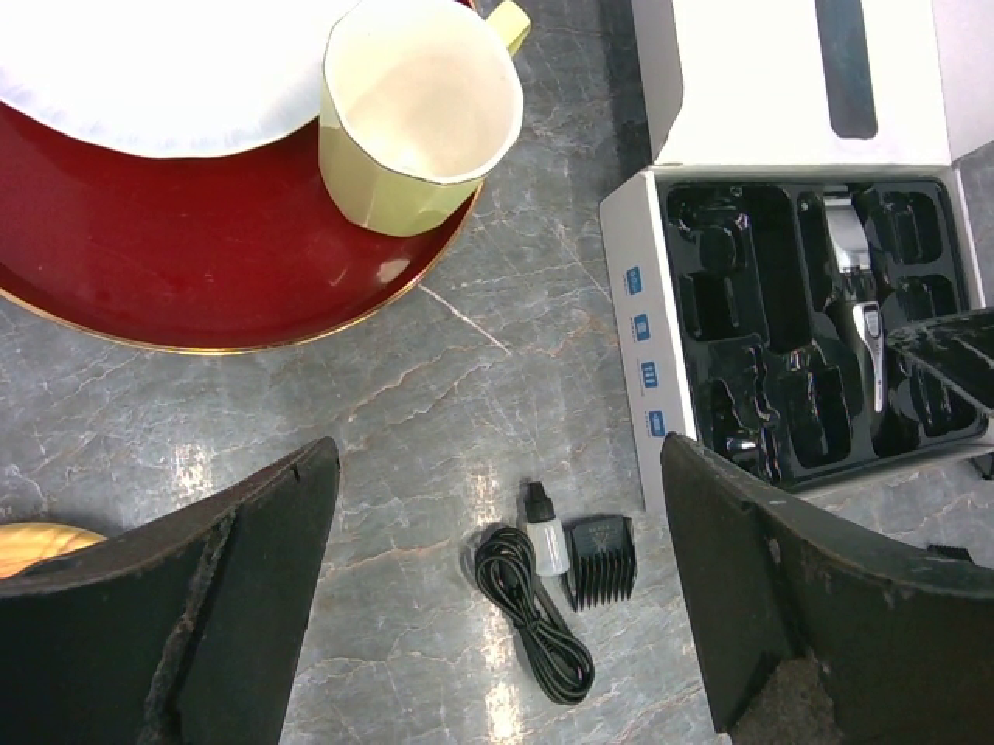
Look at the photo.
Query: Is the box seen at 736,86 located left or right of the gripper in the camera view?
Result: right
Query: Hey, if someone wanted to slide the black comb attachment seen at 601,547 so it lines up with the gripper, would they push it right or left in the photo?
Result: left
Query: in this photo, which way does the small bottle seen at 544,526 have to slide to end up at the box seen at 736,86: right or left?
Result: right
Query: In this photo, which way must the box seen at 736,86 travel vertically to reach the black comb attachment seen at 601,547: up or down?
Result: down
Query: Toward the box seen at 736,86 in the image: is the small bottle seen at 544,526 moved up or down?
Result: up
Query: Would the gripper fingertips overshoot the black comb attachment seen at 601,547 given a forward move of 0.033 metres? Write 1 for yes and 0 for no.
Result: 0
